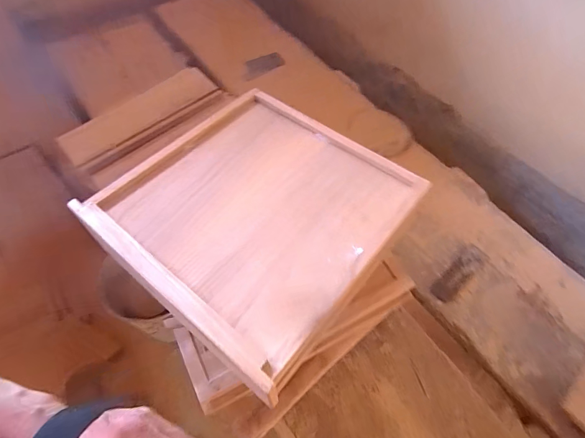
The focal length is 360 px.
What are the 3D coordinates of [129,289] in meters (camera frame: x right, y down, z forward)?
(-0.535, 0.233, 1.168)

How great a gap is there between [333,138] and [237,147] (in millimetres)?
163

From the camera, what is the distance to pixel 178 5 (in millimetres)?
1357

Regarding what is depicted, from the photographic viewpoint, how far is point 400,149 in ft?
3.115

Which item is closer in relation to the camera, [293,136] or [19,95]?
[293,136]

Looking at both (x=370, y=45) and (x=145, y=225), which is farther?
(x=370, y=45)

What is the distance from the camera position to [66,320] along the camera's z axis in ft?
4.567

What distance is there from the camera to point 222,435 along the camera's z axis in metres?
1.188

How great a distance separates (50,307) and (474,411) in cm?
150.3

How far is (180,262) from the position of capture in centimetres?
46.5

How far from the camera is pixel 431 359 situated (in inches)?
26.85

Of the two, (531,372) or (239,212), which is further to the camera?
(531,372)

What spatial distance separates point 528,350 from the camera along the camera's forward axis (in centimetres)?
67.8

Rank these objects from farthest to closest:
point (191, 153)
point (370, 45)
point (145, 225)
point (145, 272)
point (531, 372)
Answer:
point (370, 45)
point (531, 372)
point (191, 153)
point (145, 225)
point (145, 272)

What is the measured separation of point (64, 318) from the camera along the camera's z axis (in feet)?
4.577

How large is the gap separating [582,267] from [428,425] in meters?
0.593

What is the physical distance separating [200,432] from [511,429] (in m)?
0.958

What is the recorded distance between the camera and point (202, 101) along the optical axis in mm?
813

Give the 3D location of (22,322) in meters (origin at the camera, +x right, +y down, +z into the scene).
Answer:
(-1.060, 0.407, 1.393)

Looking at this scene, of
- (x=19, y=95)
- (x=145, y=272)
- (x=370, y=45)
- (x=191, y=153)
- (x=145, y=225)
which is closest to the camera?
(x=145, y=272)

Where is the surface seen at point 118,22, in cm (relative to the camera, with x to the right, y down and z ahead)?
(-65.3, -73.8, 134.9)

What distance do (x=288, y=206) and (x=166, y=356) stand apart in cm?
104.8

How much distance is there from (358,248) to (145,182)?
335 mm
